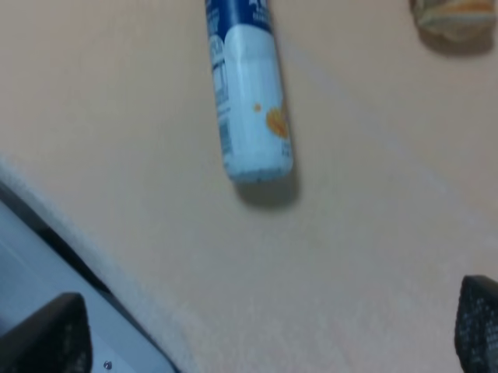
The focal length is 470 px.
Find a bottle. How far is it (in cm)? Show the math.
Position in the image: (254, 136)
Opposite edges: (214, 93), (281, 84)
Span in pixels = sqrt((281 - 214)^2 + (93 - 84)^2) = 68 px
Physical span: about 4.7 cm
Depth = focal length * physical span / span in pixels = 470 * 4.7 / 68 = 32.5 cm
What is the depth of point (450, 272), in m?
0.327
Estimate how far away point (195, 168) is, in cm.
34.7
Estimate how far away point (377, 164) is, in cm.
34.2
